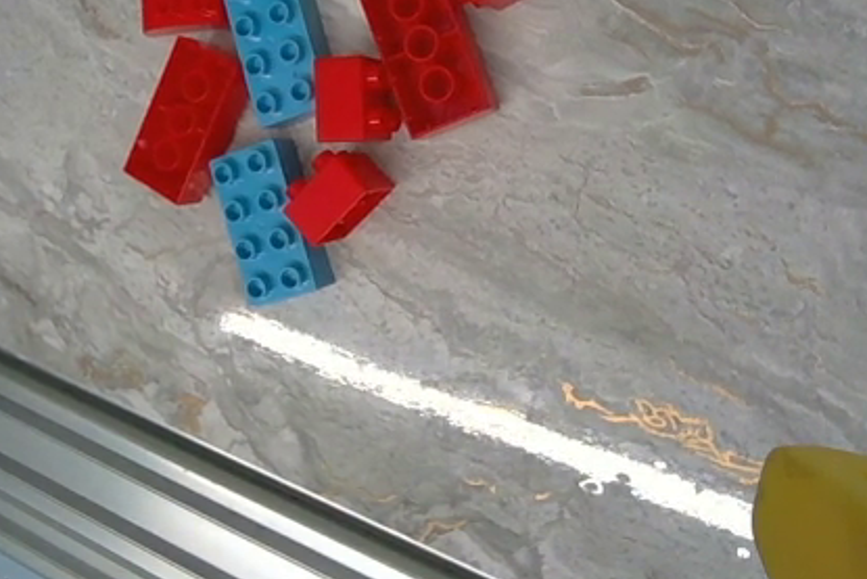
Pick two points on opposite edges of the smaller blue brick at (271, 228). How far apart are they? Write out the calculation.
Actual size ≈ 6.1 cm
Opposite edges: (248, 150), (292, 296)
Size in pixels = sqrt((292 - 248)^2 + (296 - 150)^2) = 152 px
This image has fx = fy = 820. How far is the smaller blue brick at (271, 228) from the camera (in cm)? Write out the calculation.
Distance = focal length * actual size / size in pixels = 820 * 6.1 / 152 = 32.9 cm
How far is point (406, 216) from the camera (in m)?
0.327
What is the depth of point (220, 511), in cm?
36.9
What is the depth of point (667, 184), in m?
0.290
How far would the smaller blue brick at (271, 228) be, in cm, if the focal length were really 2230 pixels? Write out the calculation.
Distance = focal length * actual size / size in pixels = 2230 * 6.1 / 152 = 89.5 cm
